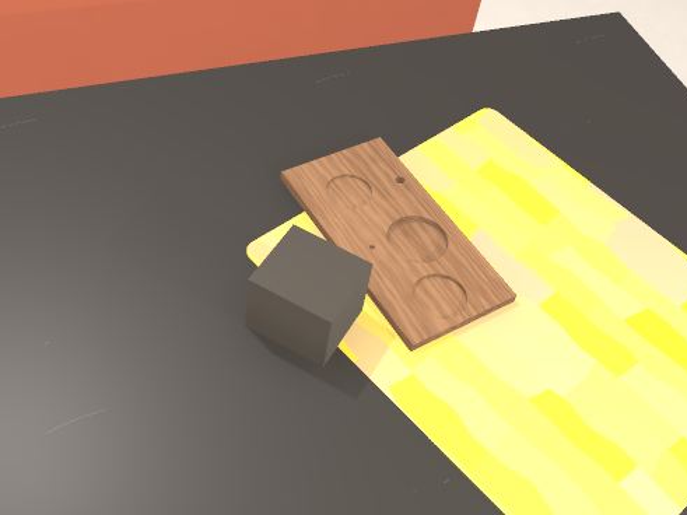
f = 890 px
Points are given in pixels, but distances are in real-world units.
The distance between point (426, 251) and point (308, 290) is 5.6 inches.
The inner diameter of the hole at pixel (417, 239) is 2.0 inches.
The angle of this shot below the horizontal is 50 degrees.
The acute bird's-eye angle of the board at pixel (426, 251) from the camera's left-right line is 58 degrees.
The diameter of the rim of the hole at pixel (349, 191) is 1.5 inches.
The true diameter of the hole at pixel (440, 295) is 1.7 inches.
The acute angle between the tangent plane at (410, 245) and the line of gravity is 90 degrees.
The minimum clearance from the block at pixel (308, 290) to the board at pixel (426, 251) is 0.4 inches.
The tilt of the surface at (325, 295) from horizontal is 0 degrees.
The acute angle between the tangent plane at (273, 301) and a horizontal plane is 89 degrees.
